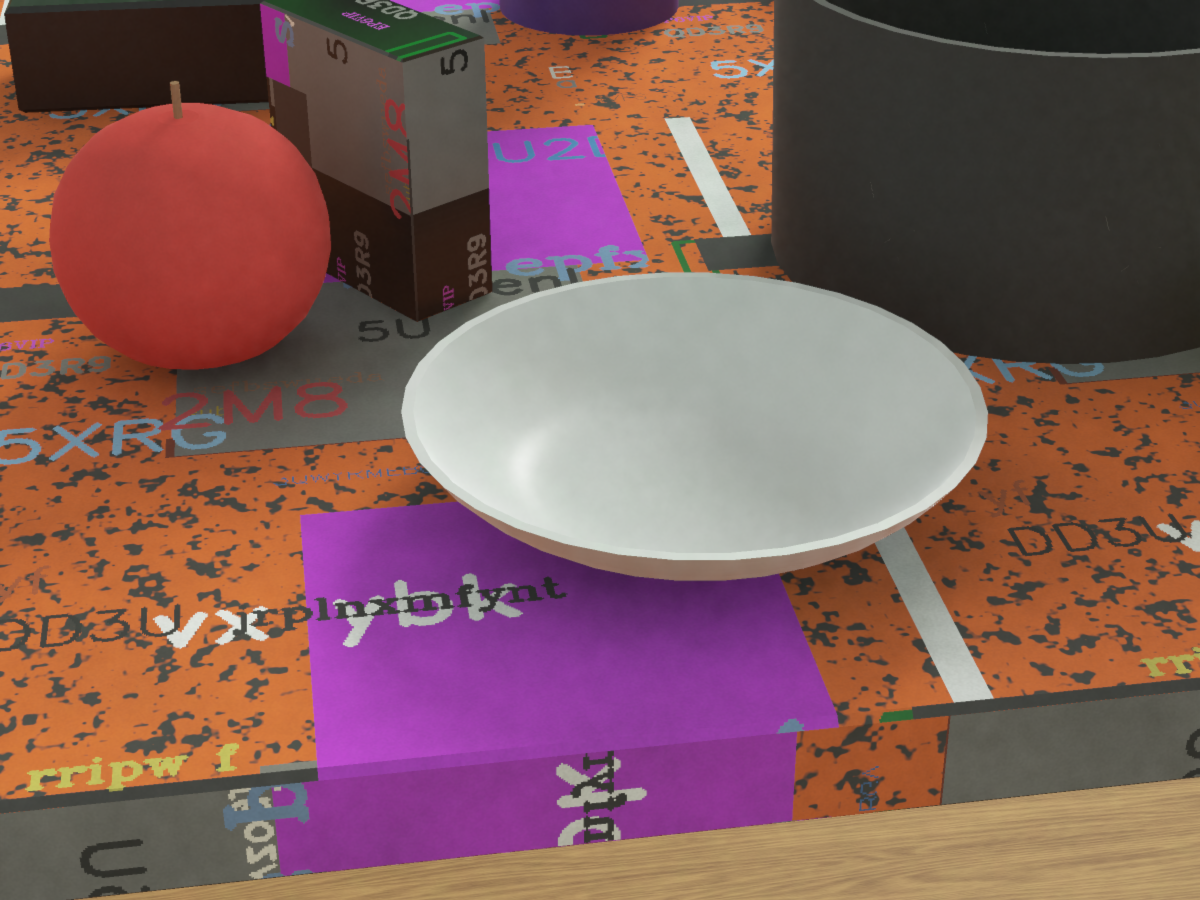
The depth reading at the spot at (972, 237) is 605mm.
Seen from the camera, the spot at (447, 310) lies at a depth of 651mm.
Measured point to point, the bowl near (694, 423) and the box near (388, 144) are 127mm apart.
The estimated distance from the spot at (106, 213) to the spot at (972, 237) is 243mm.
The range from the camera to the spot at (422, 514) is 550mm.
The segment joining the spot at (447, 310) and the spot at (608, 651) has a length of 185mm.
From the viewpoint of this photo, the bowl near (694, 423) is 583mm away.
